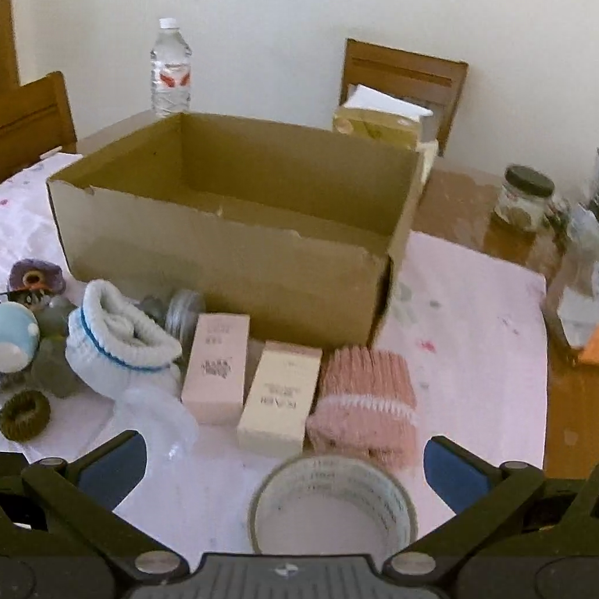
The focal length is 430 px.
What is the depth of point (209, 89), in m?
1.42
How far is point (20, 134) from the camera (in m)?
0.64
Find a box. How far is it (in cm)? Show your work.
Pixel: (212, 390)
Endpoints: (188, 366), (245, 371)
Size in the image = √((245 − 188)² + (371 − 366)²) = 57 px
Real size ≈ 3.8 cm
Distance = focal length × real size / size in the image = 430 × 3.8 / 57 = 28.7 cm
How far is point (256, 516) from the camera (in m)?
0.20
